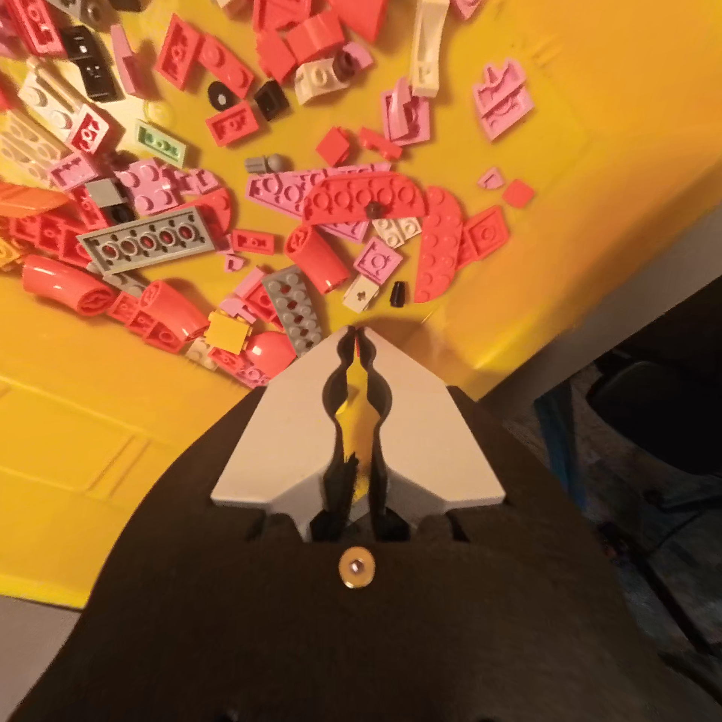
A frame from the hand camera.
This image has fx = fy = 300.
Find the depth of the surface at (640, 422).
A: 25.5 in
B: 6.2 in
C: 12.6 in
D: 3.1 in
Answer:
C
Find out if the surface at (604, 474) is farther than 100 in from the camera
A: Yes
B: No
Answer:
B
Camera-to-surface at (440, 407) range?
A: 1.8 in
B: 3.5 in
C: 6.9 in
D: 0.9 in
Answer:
B
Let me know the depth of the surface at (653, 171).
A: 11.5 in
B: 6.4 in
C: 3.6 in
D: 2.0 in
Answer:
C
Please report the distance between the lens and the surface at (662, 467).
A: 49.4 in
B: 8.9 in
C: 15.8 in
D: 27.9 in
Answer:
A
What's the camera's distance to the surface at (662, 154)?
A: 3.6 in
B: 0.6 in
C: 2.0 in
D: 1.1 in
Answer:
A
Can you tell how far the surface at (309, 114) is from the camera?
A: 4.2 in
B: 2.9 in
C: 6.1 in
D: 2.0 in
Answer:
A
